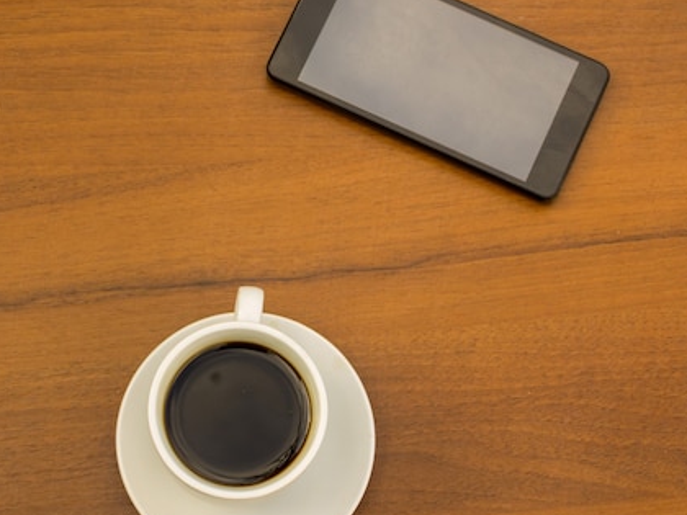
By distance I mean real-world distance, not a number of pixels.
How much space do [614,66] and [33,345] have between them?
1.16ft

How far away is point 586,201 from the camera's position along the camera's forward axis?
1.79ft

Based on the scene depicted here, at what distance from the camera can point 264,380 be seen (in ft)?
1.59

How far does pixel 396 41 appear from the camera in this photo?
1.85ft

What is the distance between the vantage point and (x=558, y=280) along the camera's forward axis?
21.0 inches

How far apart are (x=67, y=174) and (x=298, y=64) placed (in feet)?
0.46

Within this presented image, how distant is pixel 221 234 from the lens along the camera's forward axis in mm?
531

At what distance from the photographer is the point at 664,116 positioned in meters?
0.56

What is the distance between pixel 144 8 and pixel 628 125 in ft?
0.92

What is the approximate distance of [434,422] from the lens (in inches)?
20.2

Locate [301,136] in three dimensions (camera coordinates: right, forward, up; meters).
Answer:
(-0.02, 0.55, 0.07)

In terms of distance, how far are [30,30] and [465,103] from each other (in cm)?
25

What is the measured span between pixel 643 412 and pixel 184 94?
30cm

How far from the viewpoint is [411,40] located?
57 centimetres

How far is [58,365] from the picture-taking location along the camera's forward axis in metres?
0.51

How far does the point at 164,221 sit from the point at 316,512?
0.17 meters

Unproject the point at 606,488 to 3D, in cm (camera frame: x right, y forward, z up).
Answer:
(13, 51, -12)

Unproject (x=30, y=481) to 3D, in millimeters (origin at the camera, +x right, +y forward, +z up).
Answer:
(-156, 496, -112)
